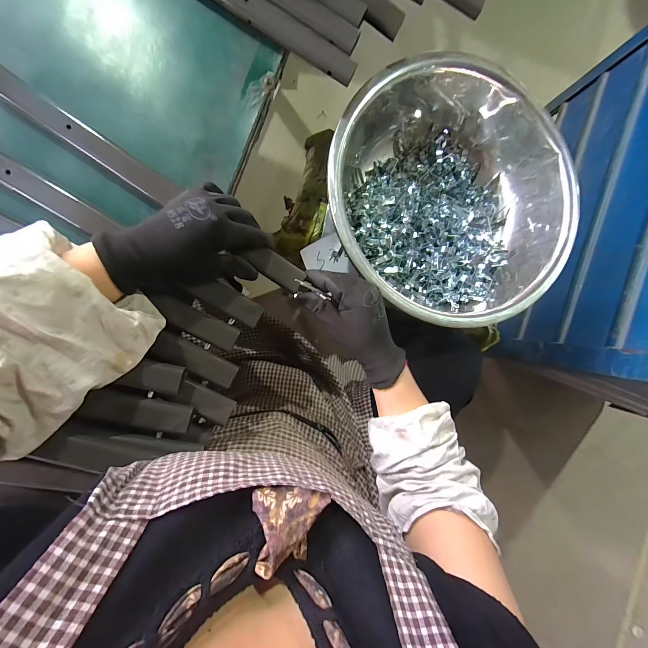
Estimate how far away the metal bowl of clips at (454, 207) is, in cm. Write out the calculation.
Opposite edges: (452, 52), (452, 326)
Actual span ≈ 43.0 cm
Apparent span = 326 - 52 = 274 px
Focal length ≈ 290 px
Distance from the camera = focal length × actual span / apparent span = 290 × 43.0 / 274 = 45.5 cm
